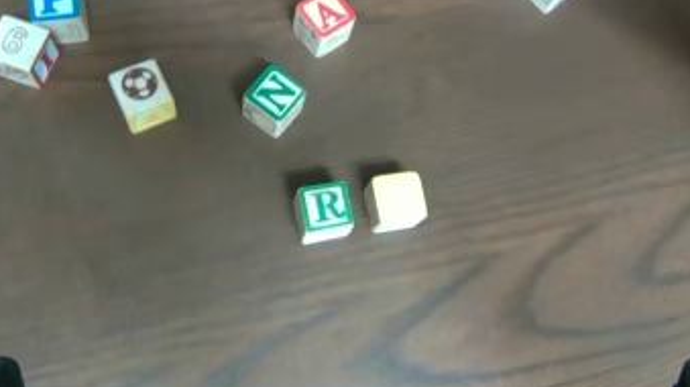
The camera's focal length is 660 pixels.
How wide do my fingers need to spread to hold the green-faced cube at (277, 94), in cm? approximately 3.3 cm
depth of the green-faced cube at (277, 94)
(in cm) approximately 41.4 cm
